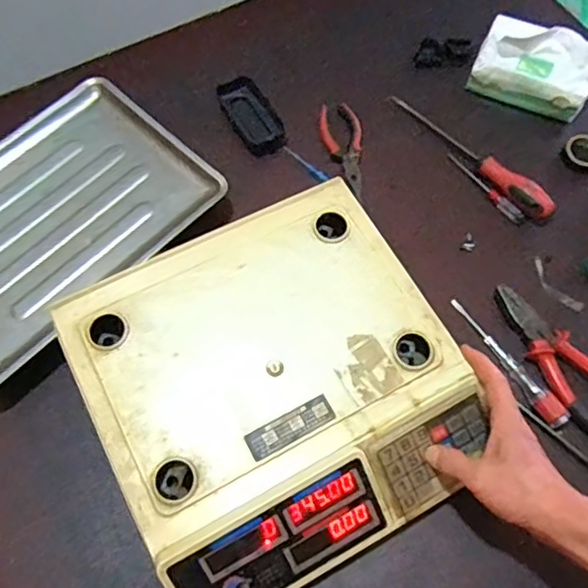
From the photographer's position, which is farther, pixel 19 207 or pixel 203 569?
pixel 19 207

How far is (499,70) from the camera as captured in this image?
2.366ft

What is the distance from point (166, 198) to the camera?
66.6 cm

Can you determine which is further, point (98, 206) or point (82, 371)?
point (98, 206)

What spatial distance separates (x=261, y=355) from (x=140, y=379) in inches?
4.36

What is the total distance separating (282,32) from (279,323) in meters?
0.53

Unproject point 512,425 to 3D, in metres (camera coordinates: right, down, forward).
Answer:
(0.183, 0.110, 0.485)

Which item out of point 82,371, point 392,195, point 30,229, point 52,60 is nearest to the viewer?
point 82,371

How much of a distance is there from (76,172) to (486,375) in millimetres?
508

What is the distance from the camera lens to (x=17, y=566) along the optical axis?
21.09 inches

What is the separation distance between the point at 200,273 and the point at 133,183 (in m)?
0.18

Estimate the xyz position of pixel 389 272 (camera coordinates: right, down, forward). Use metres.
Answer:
(0.094, -0.021, 0.568)

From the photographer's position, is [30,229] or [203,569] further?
[30,229]

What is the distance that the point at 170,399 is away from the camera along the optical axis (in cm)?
50.9

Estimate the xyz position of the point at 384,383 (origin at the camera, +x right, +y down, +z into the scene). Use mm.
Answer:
(82, 81, 524)

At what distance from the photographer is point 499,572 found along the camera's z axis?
21.04 inches

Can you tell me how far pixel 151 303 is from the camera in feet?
1.80

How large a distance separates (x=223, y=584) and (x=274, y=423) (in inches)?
5.33

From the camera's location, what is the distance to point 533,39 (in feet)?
2.31

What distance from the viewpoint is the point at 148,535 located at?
474 mm

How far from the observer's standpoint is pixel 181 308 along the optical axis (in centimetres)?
54.7

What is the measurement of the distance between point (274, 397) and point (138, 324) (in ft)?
0.47

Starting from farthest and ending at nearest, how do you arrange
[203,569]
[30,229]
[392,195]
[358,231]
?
[392,195] > [30,229] > [358,231] > [203,569]
